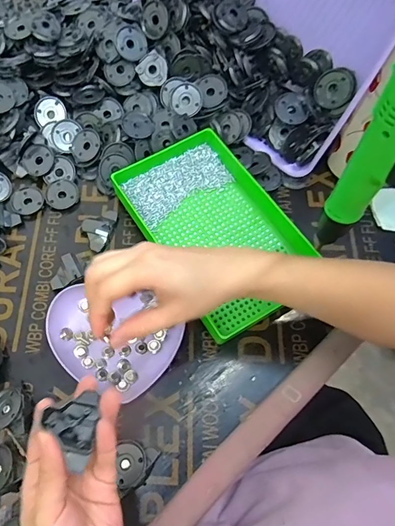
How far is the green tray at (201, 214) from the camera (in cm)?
49.1
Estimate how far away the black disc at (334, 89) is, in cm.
50.6
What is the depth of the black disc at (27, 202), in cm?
53.1
